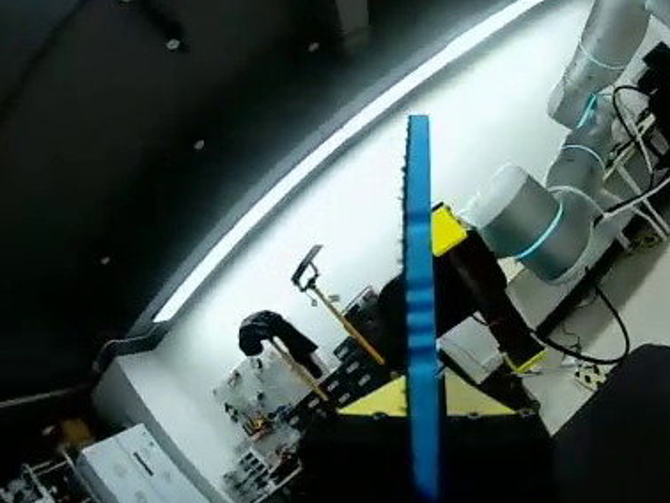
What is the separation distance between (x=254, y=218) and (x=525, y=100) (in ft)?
9.009

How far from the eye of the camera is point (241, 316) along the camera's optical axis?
3462 millimetres

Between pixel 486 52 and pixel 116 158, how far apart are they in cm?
355.5

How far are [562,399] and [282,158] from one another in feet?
9.320

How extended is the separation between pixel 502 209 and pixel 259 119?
3.243 meters

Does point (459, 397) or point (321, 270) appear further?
point (321, 270)

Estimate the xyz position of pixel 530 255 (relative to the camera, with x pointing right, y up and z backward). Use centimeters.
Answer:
(23.7, -0.7, -41.0)

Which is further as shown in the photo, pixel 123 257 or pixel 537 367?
pixel 123 257

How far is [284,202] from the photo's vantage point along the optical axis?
3.451 m

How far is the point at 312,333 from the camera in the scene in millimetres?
3249

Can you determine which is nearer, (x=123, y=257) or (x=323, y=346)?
(x=323, y=346)

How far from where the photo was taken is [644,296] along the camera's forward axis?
71.72 inches

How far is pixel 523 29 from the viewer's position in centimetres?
307.1

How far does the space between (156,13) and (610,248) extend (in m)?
4.162

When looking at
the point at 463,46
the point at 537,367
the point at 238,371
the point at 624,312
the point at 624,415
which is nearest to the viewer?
the point at 624,415

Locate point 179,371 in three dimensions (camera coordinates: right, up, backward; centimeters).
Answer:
(-172.8, -125.2, -363.6)

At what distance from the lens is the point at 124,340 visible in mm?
3344

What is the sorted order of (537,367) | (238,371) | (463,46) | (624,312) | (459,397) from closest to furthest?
(459,397) → (624,312) → (537,367) → (463,46) → (238,371)

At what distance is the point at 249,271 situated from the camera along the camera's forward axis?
348.5 centimetres

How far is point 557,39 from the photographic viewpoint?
2.986m

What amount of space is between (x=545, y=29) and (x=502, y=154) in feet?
5.515

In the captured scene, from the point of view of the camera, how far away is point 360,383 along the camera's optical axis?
271.2 cm

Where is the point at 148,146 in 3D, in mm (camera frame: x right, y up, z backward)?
(-1617, 831, -2767)
